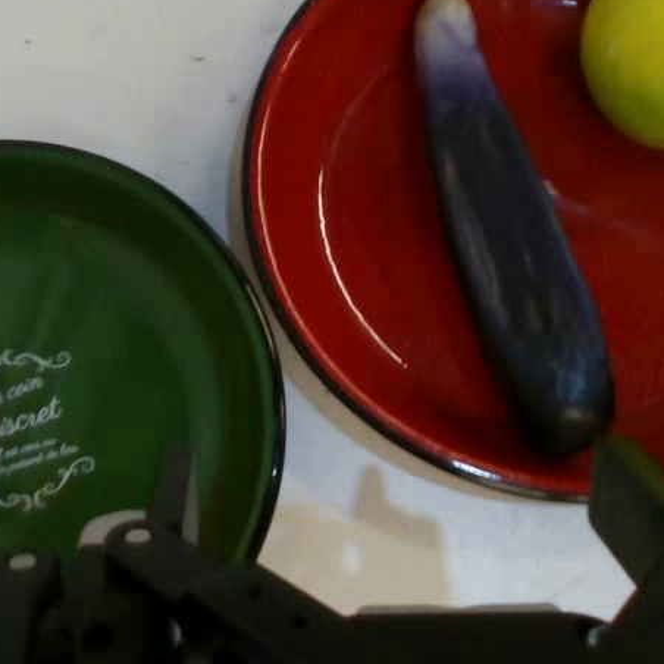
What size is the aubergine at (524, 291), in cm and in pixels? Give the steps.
True span ≈ 17.9 cm
Opposite edges: (416, 28), (587, 445)
Span in pixels = √((587 − 416)² + (445 − 28)²) = 451 px
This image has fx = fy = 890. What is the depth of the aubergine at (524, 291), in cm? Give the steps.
Depth = focal length × true span ÷ span in pixels = 890 × 17.9 ÷ 451 = 35.3 cm
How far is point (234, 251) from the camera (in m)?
0.38
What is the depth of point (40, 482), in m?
0.35
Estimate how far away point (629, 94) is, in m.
0.34
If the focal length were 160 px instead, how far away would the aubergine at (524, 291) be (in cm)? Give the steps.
Depth = focal length × true span ÷ span in pixels = 160 × 17.9 ÷ 451 = 6.4 cm
